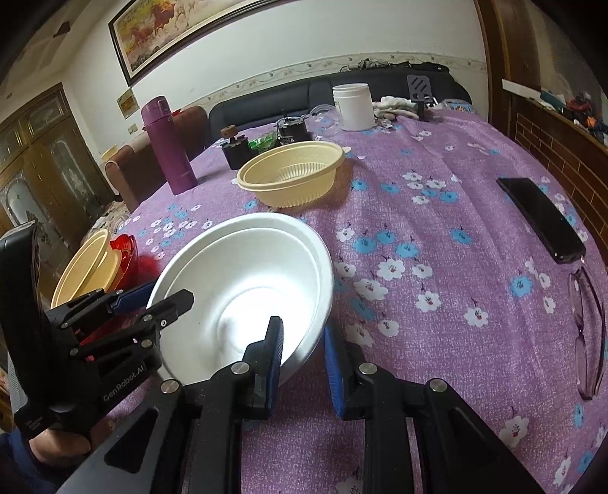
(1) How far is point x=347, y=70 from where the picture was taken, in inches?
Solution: 47.5 inches
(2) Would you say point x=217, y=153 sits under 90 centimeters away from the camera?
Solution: yes
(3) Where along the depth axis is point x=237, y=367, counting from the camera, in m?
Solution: 0.079 meters
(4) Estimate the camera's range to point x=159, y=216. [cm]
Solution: 41.0 centimeters
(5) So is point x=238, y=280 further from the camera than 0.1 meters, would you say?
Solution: yes
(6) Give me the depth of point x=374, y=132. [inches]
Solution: 16.9 inches
